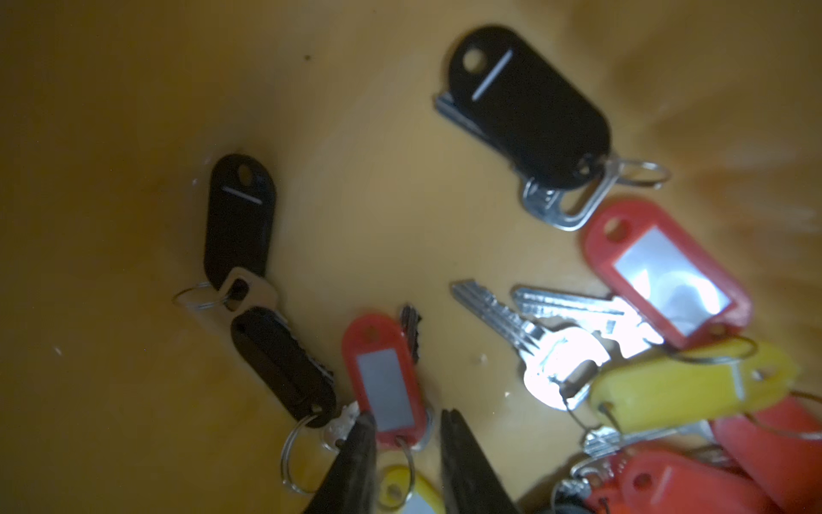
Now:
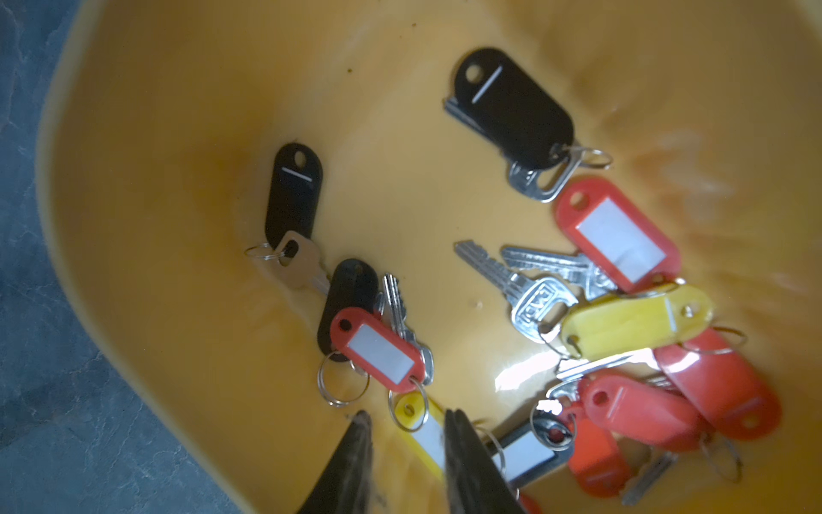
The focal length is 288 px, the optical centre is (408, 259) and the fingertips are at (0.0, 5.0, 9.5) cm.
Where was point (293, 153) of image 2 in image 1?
[235, 168]
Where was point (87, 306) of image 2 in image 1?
out of view
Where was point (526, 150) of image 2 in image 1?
[545, 164]
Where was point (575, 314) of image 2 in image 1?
[608, 376]
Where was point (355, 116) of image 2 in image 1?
[316, 118]
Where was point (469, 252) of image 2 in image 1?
[471, 295]
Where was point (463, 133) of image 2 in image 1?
[461, 140]
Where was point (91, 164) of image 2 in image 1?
out of view
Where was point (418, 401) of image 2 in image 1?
[404, 478]
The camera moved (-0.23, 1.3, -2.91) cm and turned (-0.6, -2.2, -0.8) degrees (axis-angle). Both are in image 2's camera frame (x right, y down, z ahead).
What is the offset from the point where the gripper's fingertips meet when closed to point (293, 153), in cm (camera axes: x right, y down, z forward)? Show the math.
In image 1: (235, 168)
Lens distortion: small
Without the rotation = (235, 168) rotated by (0.6, 2.2, 0.8) degrees = (250, 164)
Disparity in x = 250 - 293 = -43 px
Pixels from centre = 250 - 408 = -158 px
Depth = (focal length * move right - pixels from centre * move ahead) / disparity = (288 * (-0.23) - (-158) * (-2.91)) / (-43) = (-66.24 - 459.78) / (-43) = -526.02 / (-43) = 12.2 cm
Right of the camera: about -4.9 cm
Down from the camera: about -4.2 cm
Offset = (right, down, depth) - fingertips = (-4.9, -4.2, 12.2) - (0.0, 5.0, 9.5) = (-4.9, -9.2, 2.7) cm
Between the fingers? no
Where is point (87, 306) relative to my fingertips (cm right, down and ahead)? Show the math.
In image 1: out of view, so can't triangulate
Depth by eye: about 8.7 cm
Right of the camera = (x - centre x) * depth / focal length = (87 - 408) * 8.7 / 288 = -9.7 cm
Down from the camera = (y - centre y) * depth / focal length = (306 - 259) * 8.7 / 288 = 1.4 cm
Offset = (right, down, depth) - fingertips = (-9.7, 1.4, 8.7) - (0.0, 5.0, 9.5) = (-9.7, -3.6, -0.8) cm
Between the fingers? no
